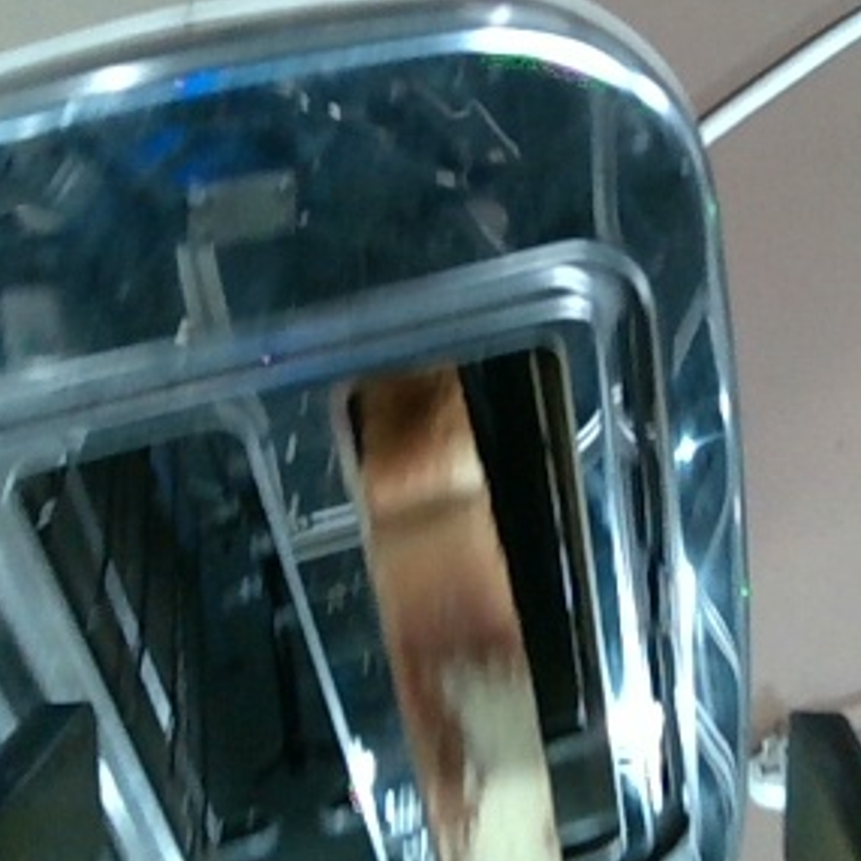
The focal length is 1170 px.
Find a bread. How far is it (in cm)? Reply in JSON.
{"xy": [450, 672], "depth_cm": 19.3}
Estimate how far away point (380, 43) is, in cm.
16.2
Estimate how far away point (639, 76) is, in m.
0.177
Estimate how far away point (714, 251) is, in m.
0.193
